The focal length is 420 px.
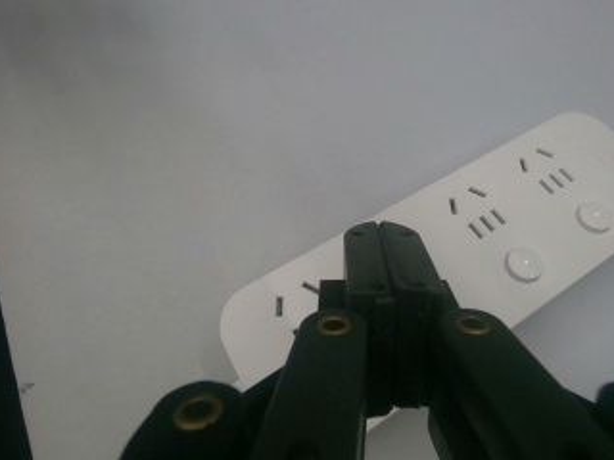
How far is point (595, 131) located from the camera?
0.193 meters

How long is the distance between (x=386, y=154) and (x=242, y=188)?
0.080 m

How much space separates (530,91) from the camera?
24.9 centimetres

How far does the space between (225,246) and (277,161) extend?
0.182 ft

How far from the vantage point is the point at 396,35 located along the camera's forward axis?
27.6 cm

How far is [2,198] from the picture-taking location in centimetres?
22.0

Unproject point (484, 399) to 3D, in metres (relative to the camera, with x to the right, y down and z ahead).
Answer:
(0.023, 0.022, 0.052)

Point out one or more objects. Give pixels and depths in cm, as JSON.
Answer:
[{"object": "power strip", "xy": [540, 209], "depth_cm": 17.4}]

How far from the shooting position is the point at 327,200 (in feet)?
0.705

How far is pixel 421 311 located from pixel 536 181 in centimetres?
14.2

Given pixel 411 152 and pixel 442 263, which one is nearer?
pixel 442 263

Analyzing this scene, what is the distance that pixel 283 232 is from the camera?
206mm

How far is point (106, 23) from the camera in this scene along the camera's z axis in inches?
11.21

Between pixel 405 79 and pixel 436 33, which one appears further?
pixel 436 33

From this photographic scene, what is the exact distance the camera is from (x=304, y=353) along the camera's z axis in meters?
0.063

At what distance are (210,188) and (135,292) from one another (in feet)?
0.205

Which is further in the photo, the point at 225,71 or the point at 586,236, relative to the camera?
the point at 225,71

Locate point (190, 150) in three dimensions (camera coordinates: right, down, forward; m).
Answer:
(-0.063, -0.043, 0.232)
